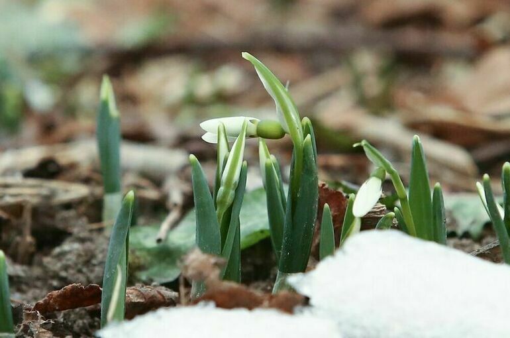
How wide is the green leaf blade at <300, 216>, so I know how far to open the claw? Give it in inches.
~0.3in

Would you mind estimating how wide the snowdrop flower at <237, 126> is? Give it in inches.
~0.3in

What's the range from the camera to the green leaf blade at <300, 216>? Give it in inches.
~12.5in

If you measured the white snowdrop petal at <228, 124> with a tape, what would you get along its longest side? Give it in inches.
~0.7in

